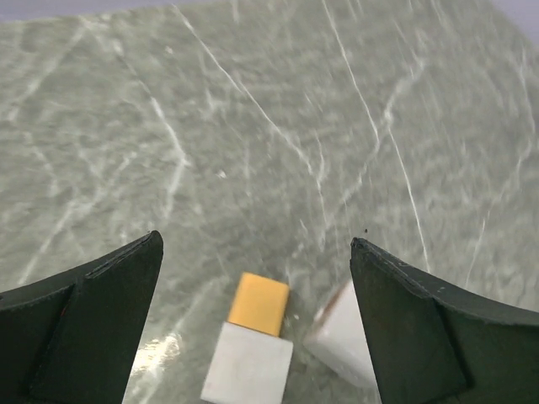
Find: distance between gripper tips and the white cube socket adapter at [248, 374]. That's about 13.2 centimeters.
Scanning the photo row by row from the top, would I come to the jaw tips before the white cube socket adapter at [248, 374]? Yes.
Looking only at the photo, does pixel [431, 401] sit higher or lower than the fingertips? In the photo, pixel [431, 401] appears lower than the fingertips.
